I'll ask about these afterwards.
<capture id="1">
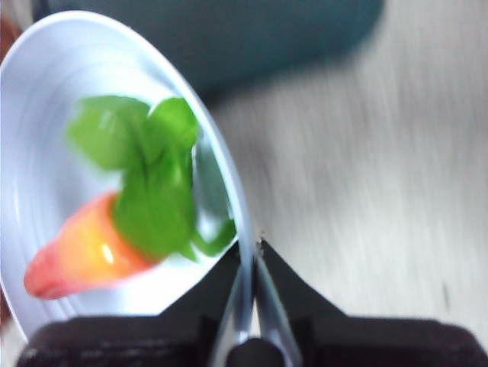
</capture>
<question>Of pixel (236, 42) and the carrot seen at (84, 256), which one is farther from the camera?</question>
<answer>pixel (236, 42)</answer>
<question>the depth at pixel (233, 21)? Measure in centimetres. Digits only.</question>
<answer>21</answer>
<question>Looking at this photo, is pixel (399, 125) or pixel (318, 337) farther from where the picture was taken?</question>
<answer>pixel (399, 125)</answer>
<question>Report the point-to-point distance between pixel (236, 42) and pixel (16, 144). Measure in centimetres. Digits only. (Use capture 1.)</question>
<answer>14</answer>
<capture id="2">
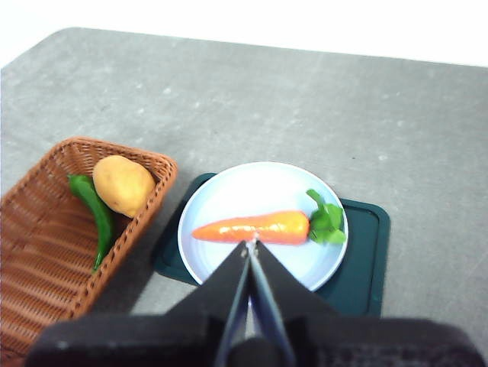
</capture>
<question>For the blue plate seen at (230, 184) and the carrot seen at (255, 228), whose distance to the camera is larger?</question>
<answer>blue plate</answer>
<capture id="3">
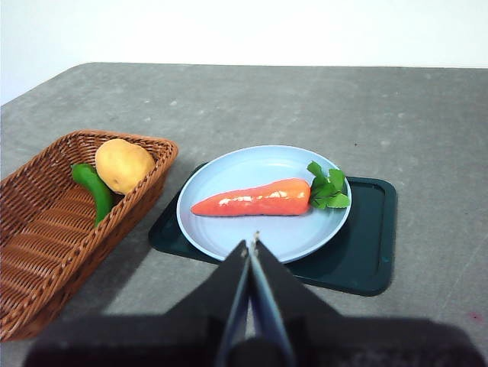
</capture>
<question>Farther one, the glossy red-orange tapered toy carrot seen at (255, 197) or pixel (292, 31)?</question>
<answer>pixel (292, 31)</answer>
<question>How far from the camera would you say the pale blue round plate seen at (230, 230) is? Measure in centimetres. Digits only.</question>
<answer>39</answer>
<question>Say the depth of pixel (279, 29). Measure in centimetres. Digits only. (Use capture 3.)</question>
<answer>72</answer>
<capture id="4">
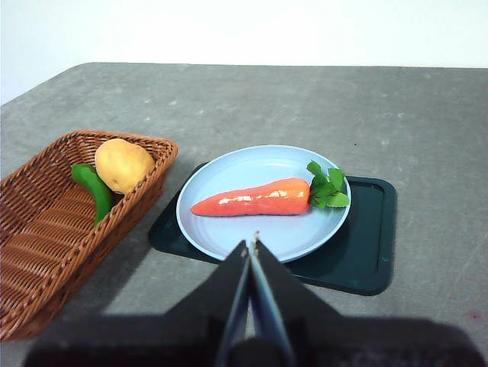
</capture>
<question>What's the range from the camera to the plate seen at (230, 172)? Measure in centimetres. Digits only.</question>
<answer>46</answer>
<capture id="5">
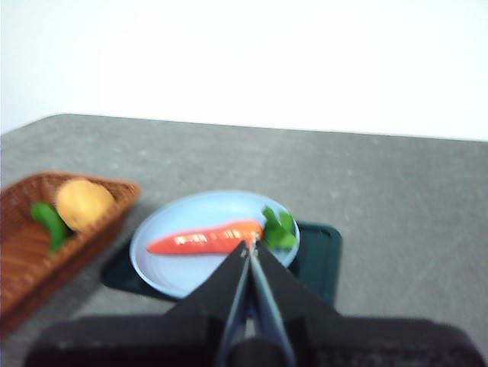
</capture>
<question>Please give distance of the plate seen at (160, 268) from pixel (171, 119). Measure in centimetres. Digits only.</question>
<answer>56</answer>
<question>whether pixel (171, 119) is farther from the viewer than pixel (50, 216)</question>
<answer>yes</answer>
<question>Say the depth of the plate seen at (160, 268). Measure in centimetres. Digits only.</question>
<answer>40</answer>
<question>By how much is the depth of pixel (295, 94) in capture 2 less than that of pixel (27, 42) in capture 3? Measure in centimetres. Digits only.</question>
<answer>36</answer>
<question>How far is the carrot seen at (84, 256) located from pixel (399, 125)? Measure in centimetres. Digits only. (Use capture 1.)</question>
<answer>16</answer>
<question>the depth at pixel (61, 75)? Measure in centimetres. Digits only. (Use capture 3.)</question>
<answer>90</answer>
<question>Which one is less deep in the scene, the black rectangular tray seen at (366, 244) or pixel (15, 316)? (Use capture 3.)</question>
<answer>pixel (15, 316)</answer>
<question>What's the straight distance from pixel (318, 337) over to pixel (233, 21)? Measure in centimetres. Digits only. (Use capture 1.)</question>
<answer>20</answer>
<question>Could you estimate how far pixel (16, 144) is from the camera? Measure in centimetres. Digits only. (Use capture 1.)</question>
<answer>20</answer>
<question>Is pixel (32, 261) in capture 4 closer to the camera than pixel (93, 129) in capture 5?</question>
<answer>yes</answer>
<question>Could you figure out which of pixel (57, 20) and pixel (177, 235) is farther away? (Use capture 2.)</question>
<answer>pixel (57, 20)</answer>
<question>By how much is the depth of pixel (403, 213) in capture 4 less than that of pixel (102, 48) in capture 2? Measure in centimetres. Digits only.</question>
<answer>40</answer>
